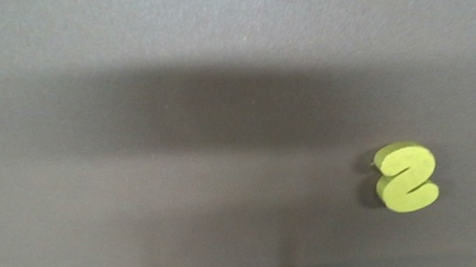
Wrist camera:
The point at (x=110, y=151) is 0 millimeters above the table.
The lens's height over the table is 139 millimeters.
